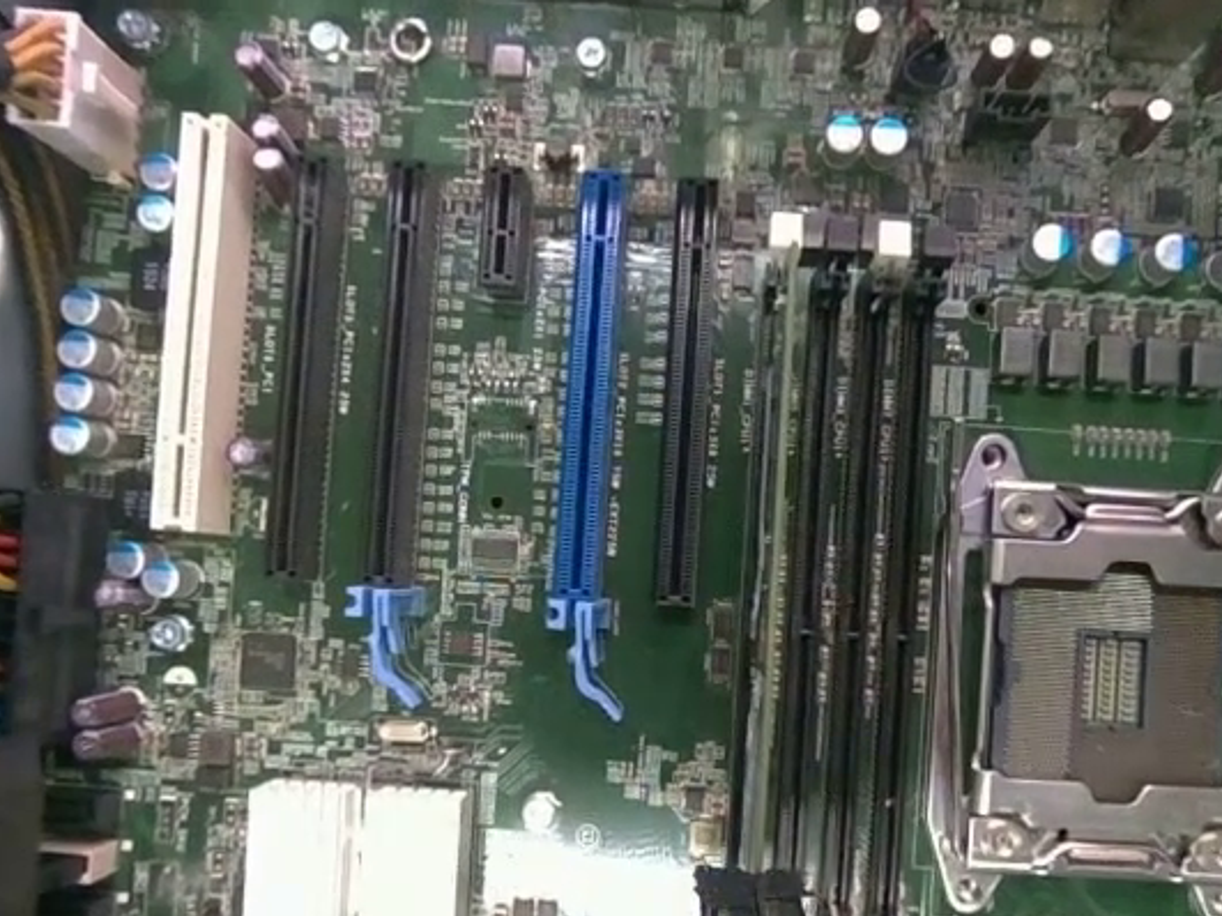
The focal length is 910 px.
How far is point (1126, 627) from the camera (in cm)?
19.4
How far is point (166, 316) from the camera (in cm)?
18.1
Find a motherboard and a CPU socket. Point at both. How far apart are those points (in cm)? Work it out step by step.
Motherboard: at (659, 438), depth ≈ 19.7 cm
CPU socket: at (1114, 737), depth ≈ 19.3 cm
Offset in the image plane ≈ 11.7 cm
Depth offset = 19.7 − 19.3 = 0.4 cm
Total distance = √(offset in the image plane² + depth offset²) = √(11.7² + 0.4²) = 11.7 cm
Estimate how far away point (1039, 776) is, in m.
0.193
